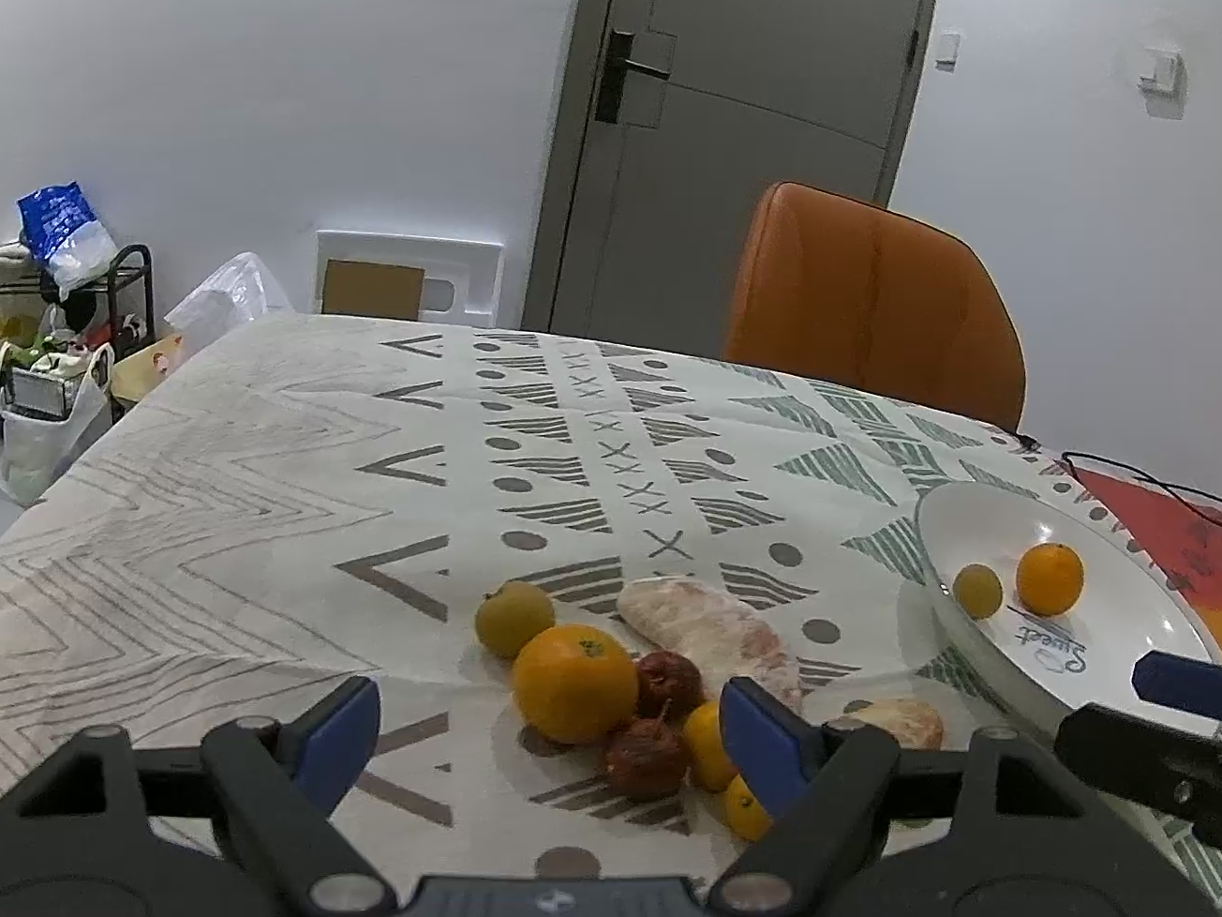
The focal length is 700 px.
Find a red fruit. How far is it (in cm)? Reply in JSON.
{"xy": [671, 690], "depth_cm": 21.8}
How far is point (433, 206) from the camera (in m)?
1.538
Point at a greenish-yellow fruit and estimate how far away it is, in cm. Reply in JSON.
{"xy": [514, 614], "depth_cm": 23.5}
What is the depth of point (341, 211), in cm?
152.0
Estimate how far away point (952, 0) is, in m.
1.154
